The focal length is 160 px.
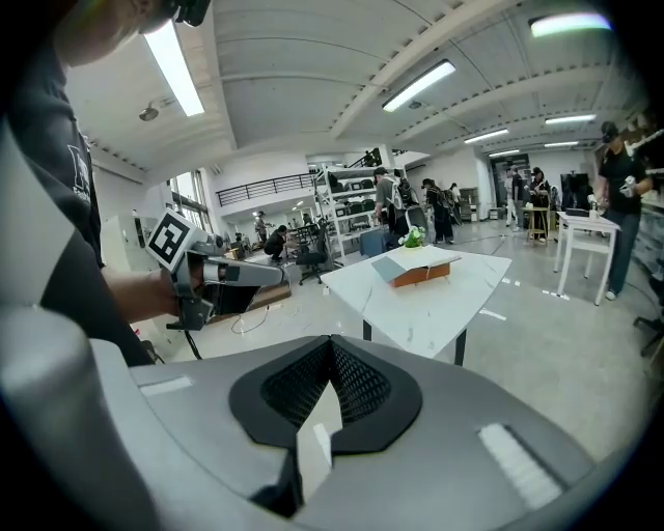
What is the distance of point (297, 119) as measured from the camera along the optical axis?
211.4cm

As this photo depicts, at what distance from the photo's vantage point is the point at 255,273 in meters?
0.198

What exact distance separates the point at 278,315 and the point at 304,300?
1.427ft

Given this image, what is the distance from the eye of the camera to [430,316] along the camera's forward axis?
14.80 inches

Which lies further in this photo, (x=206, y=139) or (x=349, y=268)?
(x=206, y=139)

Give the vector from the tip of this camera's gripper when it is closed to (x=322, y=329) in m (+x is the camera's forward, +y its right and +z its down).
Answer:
(1.429, -0.097, 0.663)

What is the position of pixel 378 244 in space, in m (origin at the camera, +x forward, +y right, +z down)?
(2.404, 0.722, -0.247)

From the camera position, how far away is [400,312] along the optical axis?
430mm

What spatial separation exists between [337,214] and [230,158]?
89.05 inches

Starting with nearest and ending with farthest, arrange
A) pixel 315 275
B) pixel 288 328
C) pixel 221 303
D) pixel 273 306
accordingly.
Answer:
1. pixel 221 303
2. pixel 288 328
3. pixel 273 306
4. pixel 315 275

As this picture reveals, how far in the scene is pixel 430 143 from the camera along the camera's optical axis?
373.7cm

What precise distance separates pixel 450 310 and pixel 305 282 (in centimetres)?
266.5

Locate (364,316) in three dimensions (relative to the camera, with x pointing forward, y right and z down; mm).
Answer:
(462, 100, 176)

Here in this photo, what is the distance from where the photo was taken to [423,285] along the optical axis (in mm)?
535

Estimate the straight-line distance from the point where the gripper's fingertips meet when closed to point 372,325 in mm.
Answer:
367

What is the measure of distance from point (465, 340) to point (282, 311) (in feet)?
6.570

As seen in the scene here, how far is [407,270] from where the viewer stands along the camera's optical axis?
48.9 centimetres

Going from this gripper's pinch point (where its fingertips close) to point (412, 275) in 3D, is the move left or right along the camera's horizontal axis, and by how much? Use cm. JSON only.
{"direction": "right", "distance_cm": 31.5}

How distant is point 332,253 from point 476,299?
2.992m

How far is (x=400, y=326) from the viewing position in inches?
14.86

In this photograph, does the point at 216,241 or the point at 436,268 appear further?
the point at 436,268

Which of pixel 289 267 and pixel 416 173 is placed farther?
pixel 416 173

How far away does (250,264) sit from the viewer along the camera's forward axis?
0.196m

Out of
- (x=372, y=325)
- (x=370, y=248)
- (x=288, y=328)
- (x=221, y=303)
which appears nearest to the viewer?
(x=221, y=303)

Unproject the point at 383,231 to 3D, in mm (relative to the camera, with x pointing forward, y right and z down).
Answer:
(2403, 812, -448)

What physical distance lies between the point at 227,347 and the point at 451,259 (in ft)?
7.115

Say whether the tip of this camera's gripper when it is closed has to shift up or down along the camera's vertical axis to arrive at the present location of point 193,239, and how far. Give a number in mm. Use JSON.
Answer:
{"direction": "up", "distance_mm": 83}
